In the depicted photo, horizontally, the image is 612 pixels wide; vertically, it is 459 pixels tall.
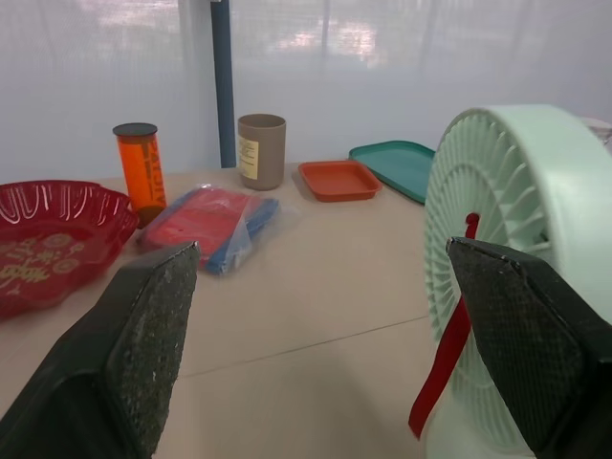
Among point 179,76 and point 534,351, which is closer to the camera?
point 534,351

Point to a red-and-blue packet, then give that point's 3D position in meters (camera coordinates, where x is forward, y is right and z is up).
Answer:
[207,225], at (0.427, -0.112, 0.002)

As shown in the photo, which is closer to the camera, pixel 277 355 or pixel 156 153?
pixel 277 355

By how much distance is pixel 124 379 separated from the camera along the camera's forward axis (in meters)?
0.059

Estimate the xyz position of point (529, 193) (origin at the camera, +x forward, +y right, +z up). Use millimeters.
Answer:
(113, 68, 10)

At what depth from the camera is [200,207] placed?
0.457m

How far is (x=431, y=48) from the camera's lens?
79.9cm

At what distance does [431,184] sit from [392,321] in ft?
0.623

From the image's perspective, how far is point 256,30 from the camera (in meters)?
0.680

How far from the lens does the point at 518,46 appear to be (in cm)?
84.6

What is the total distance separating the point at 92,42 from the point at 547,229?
2.347 feet

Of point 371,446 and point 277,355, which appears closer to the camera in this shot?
point 371,446

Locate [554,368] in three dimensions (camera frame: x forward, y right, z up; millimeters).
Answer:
(63, 42, -24)

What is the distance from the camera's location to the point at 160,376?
73 mm

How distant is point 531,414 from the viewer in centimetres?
6.9

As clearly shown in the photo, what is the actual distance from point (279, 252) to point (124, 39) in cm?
46.9

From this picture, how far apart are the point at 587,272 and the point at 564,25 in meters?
1.033

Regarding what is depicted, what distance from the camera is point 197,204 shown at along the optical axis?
46.3 centimetres
